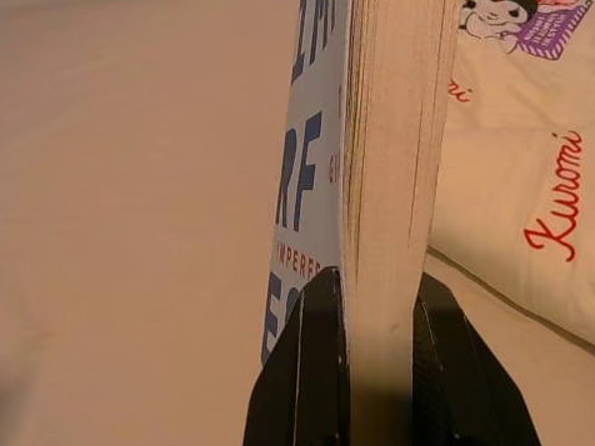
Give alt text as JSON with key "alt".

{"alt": "A dark gripper holding a thick book upright over a pale surface, with Kuromi-print fabric behind it"}

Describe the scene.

A dark two-fingered gripper holds a thick book with its page edges facing the camera and blue and red lettering on its pale cover. Behind it is a plain, pale surface in warm light. On the right is cream fabric printed with a cartoon character and the word "Kuromi" in red.

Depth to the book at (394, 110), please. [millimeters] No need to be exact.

84 millimeters

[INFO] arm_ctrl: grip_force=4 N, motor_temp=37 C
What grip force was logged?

The logged grip force was 4 N.

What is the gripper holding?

The gripper is holding a thick book between its dark fingers.

